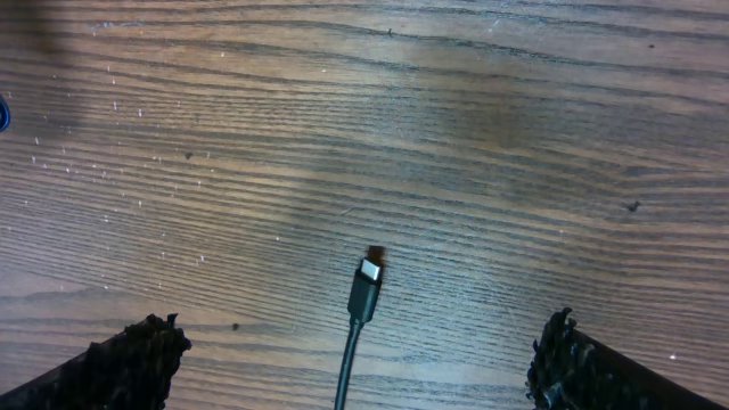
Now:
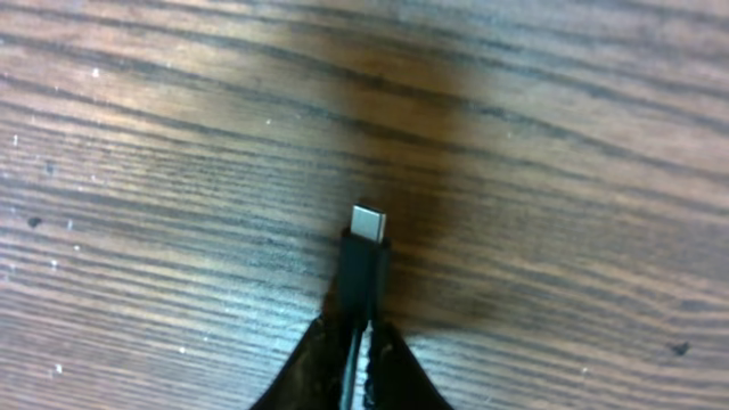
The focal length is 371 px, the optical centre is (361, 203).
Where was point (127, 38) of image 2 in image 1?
[239, 30]
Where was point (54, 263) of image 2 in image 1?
[199, 183]
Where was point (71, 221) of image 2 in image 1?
[209, 152]
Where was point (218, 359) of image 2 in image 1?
[300, 243]
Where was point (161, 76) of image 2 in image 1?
[259, 51]
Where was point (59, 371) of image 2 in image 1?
[202, 260]
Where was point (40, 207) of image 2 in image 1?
[192, 145]
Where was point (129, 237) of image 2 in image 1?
[243, 159]
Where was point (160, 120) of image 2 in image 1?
[259, 78]
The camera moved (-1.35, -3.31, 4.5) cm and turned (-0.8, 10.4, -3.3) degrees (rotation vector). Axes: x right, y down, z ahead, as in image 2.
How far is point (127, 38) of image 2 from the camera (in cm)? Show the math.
Same point in image 1: (239, 30)
Lens distortion: small
Without the rotation = (239, 30) rotated by (0.8, -10.4, 3.3) degrees = (169, 0)
Disparity in x = 169 - 127 = 42 px
Pixels from centre = 169 - 361 = -192 px
Depth = (focal length * move right - pixels from centre * move ahead) / disparity = (371 * (-1.35) - (-192) * 4.5) / 42 = (-500.85 - (-864)) / 42 = 363.15 / 42 = 8.6 cm
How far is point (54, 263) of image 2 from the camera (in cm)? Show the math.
Same point in image 1: (199, 183)
Lens distortion: small
Without the rotation = (199, 183) rotated by (0.8, -10.4, 3.3) degrees = (112, 163)
Disparity in y = 163 - 263 = -100 px
Pixels from centre = 163 - 203 = -40 px
Depth = (focal length * move down - pixels from centre * move ahead) / disparity = (371 * (-3.31) - (-40) * 4.5) / (-100) = (-1228.01 - (-180)) / (-100) = -1048.01 / (-100) = 10.5 cm
